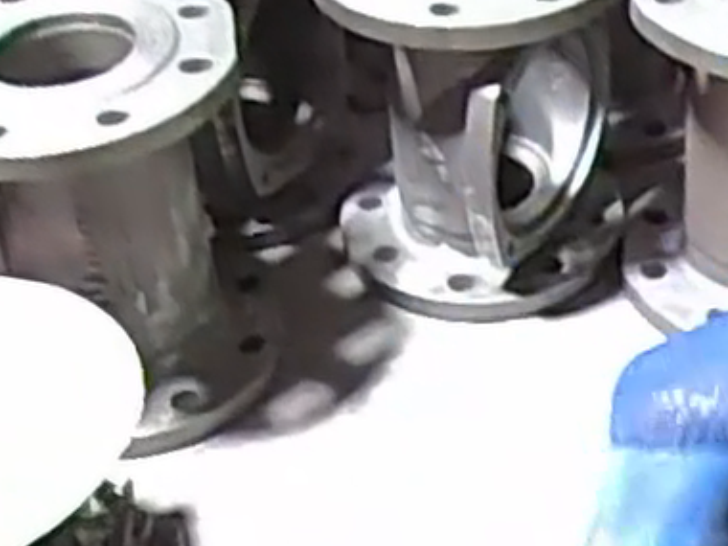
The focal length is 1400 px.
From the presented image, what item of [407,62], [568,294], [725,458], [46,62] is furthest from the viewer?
[568,294]

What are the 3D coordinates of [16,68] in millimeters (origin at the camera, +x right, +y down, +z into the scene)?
(-180, -106, 749)

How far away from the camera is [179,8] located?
804mm

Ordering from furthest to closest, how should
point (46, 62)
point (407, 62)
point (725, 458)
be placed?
point (407, 62) > point (46, 62) > point (725, 458)

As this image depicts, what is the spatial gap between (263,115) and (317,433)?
250mm

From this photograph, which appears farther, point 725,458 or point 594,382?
point 594,382

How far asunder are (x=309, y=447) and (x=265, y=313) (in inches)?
4.24

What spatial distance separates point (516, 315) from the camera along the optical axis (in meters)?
0.914

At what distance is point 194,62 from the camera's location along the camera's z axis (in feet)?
2.502

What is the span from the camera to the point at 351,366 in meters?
0.896

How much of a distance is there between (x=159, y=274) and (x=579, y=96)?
12.55 inches

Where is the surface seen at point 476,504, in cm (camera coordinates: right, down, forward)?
(6.6, 13.6, 81.7)

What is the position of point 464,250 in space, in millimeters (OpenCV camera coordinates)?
(67, -15, 935)

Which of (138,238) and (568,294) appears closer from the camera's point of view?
(138,238)

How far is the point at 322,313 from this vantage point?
955 mm

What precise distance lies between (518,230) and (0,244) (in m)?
0.317

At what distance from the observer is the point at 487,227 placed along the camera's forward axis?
2.885ft

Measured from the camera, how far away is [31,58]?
29.70 inches

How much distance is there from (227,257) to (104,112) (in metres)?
0.212

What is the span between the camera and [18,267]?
31.36 inches

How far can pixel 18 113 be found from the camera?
0.734 meters

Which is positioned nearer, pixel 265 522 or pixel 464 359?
pixel 265 522

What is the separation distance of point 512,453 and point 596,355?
9.8 centimetres
